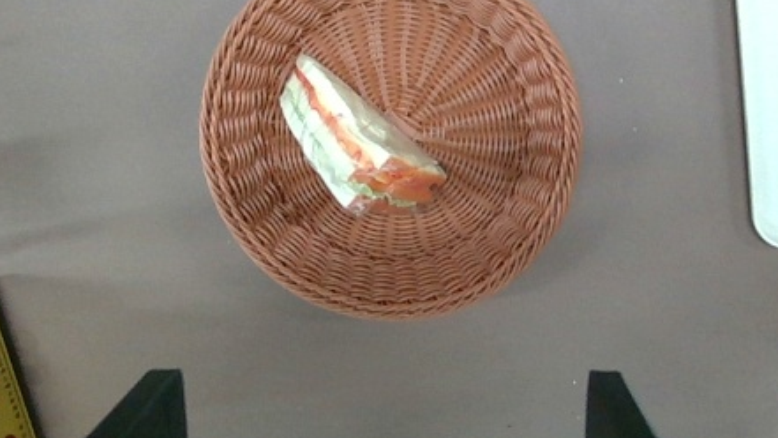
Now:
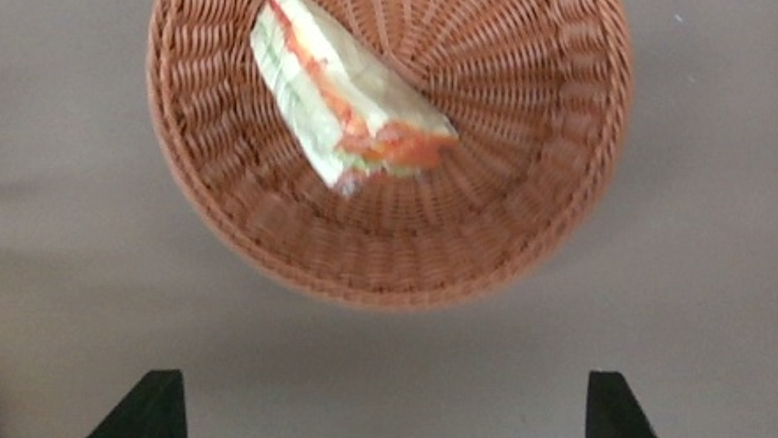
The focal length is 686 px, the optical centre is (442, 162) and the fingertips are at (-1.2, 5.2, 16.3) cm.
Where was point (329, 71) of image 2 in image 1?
[343, 123]
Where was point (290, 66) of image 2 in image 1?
[312, 120]
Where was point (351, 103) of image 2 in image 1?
[361, 145]
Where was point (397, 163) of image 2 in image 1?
[397, 195]
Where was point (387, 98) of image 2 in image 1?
[388, 142]
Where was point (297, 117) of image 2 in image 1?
[318, 158]
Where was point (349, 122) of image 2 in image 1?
[359, 160]
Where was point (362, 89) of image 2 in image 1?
[369, 136]
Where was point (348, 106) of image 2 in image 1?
[359, 148]
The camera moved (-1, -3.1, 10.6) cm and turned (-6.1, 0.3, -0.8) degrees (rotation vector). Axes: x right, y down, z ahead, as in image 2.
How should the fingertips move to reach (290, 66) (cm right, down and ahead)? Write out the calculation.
In image 1: (312, 120)
Lens distortion: small
Corrected for the turn = (312, 120) rotated by (6.1, -0.3, 0.8) degrees = (308, 44)
Disparity in y = 44 − 66 = -22 px
Pixels from centre = 44 − 162 = -118 px
Depth = (focal length × move down − pixels from centre × move ahead) ÷ disparity = (686 × (-3.1) − (-118) × 10.6) ÷ (-22) = (-2126.6 − (-1250.8)) ÷ (-22) = -875.8 ÷ (-22) = 39.8 cm
Right of the camera = (x − centre x) × depth ÷ focal length = (290 − 442) × 39.8 ÷ 686 = -8.8 cm
Down from the camera = (y − centre y) × depth ÷ focal length = (66 − 162) × 39.8 ÷ 686 = -5.6 cm
Offset = (right, down, depth) − fingertips = (-8.8, -5.6, 39.8) − (-1.2, 5.2, 16.3) = (-7.6, -10.8, 23.5) cm
Between the fingers? no
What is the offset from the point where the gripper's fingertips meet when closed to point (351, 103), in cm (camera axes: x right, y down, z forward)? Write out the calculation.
In image 1: (361, 145)
Lens distortion: small
Corrected for the turn = (361, 145) rotated by (6.1, -0.3, 0.8) degrees = (357, 70)
Disparity in y = 70 − 103 = -33 px
Pixels from centre = 70 − 162 = -92 px
Depth = (focal length × move down − pixels from centre × move ahead) ÷ disparity = (686 × (-3.1) − (-92) × 10.6) ÷ (-33) = (-2126.6 − (-975.2)) ÷ (-33) = -1151.4 ÷ (-33) = 34.9 cm
Right of the camera = (x − centre x) × depth ÷ focal length = (351 − 442) × 34.9 ÷ 686 = -4.6 cm
Down from the camera = (y − centre y) × depth ÷ focal length = (103 − 162) × 34.9 ÷ 686 = -3.0 cm
Offset = (right, down, depth) − fingertips = (-4.6, -3.0, 34.9) − (-1.2, 5.2, 16.3) = (-3.4, -8.2, 18.6) cm
Between the fingers? no
